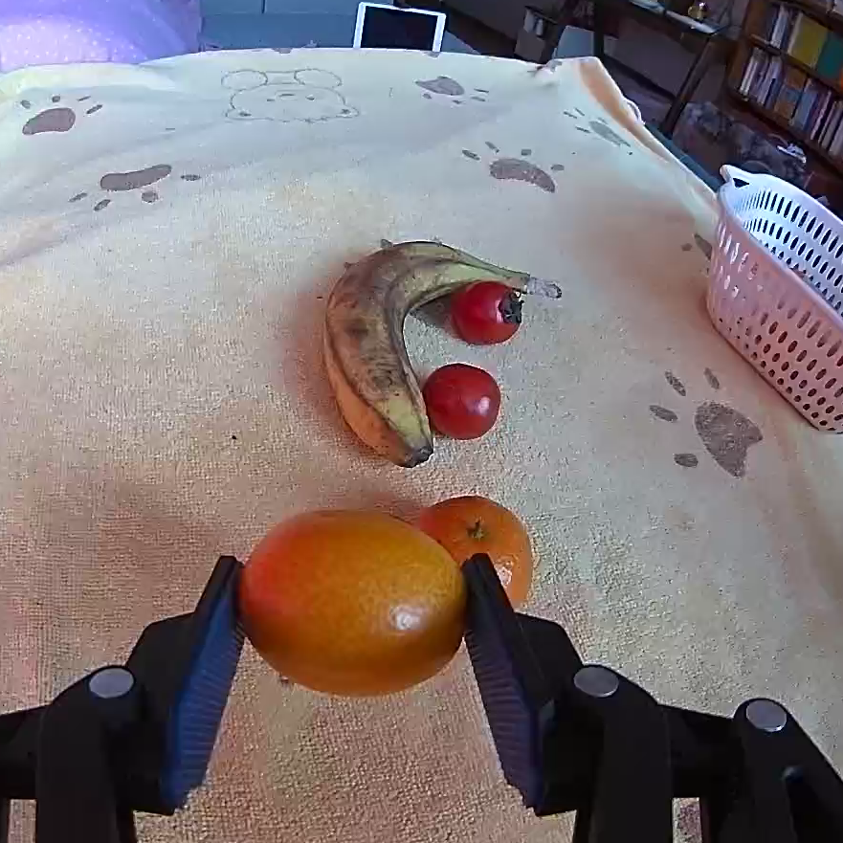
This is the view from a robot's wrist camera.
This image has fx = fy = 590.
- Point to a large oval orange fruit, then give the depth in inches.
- (354, 601), 3.9 in
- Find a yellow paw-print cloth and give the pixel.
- (91, 381)
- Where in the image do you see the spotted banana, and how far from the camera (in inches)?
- (369, 352), 8.2 in
